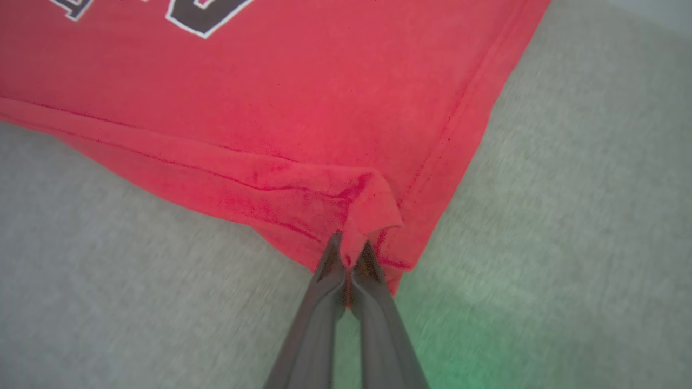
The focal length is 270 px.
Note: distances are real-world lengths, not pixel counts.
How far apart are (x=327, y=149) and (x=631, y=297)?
154mm

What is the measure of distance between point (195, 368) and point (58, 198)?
10.2cm

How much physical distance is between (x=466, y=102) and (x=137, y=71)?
0.176 metres

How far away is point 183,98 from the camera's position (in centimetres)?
13.7

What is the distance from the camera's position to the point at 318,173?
0.377ft

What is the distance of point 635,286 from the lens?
11.6cm

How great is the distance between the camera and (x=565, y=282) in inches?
4.51

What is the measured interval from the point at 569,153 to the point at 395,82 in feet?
0.321

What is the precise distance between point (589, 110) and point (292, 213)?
0.175 metres

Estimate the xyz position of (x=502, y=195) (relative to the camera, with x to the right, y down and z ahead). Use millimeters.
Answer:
(74, 1, 125)

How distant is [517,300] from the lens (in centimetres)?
11.1

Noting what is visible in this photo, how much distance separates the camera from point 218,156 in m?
0.123

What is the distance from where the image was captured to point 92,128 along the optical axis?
0.130 meters

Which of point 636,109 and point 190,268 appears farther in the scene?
point 636,109

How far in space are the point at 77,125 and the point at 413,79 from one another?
0.173 metres

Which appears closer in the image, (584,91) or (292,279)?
(292,279)

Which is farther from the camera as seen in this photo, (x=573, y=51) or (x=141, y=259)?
(x=573, y=51)

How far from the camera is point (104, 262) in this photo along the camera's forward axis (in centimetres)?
11.1

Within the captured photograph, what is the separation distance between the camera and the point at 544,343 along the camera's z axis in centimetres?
10.7

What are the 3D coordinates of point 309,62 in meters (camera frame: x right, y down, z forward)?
(-0.019, -0.070, 0.142)

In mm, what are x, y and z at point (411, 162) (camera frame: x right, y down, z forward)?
(30, -14, 123)
